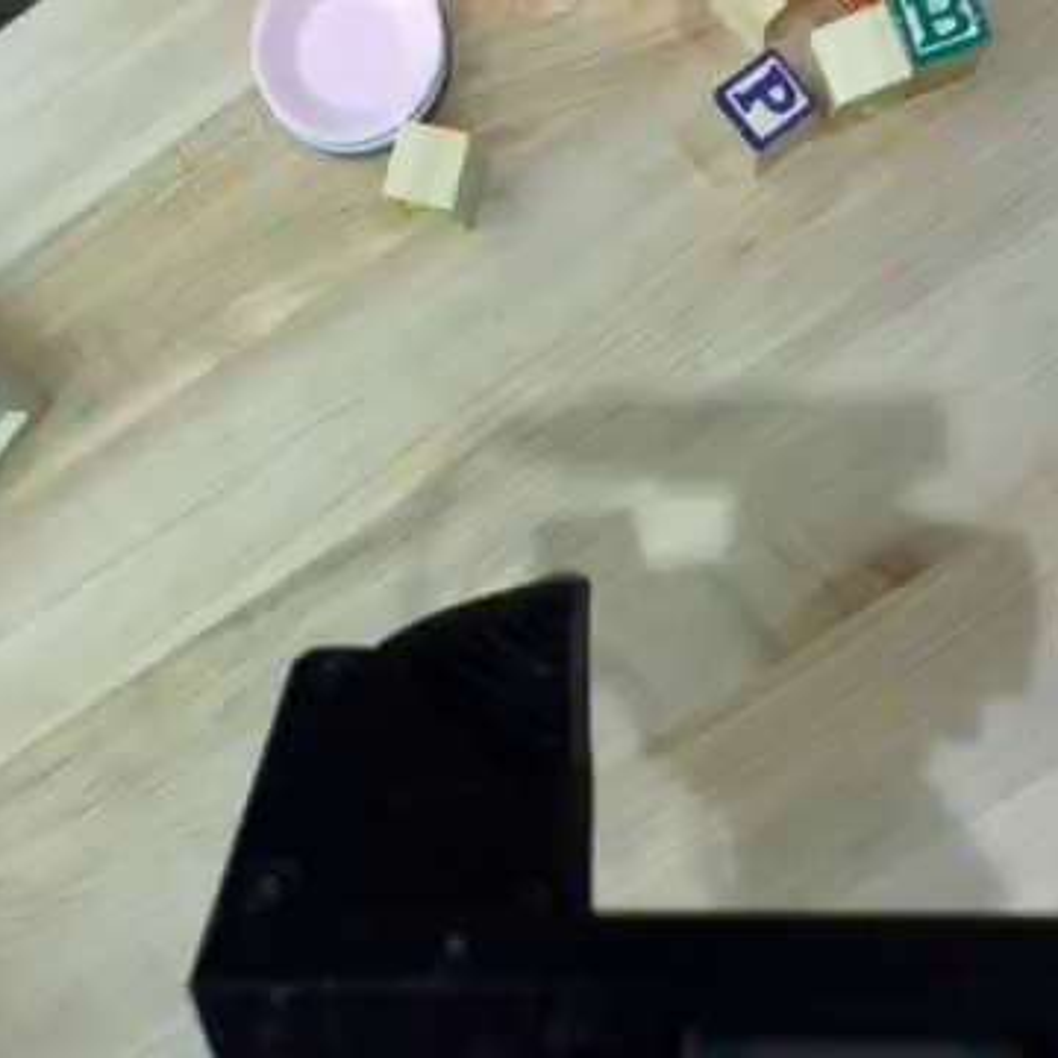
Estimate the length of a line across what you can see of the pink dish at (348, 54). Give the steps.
Real size ≈ 7.8 cm
Opposite edges: (257, 74), (439, 74)
Size in the image = 439 − 257 = 182 px
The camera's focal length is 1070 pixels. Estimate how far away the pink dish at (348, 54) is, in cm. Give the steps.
Depth = focal length × real size / size in the image = 1070 × 7.8 / 182 = 45.9 cm
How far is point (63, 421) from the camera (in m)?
0.468
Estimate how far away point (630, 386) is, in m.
0.437
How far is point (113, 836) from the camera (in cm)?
46.1
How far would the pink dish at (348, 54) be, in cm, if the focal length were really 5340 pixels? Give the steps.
Depth = focal length × real size / size in the image = 5340 × 7.8 / 182 = 228.9 cm
